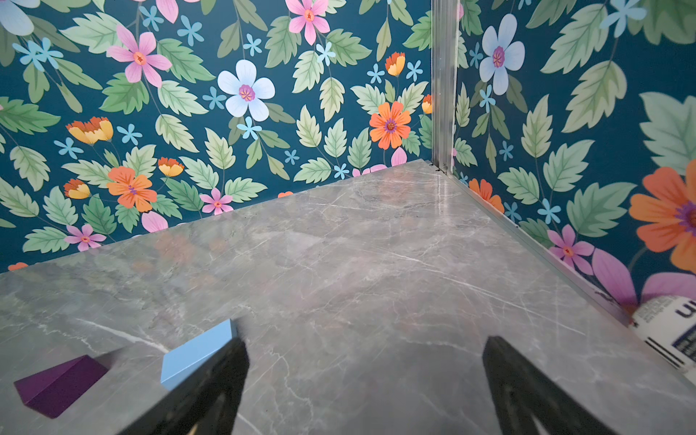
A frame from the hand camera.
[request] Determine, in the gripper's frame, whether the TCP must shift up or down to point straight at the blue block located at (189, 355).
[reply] down
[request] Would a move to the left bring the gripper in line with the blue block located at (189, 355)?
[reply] Yep.
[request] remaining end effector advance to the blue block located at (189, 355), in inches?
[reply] 3.3
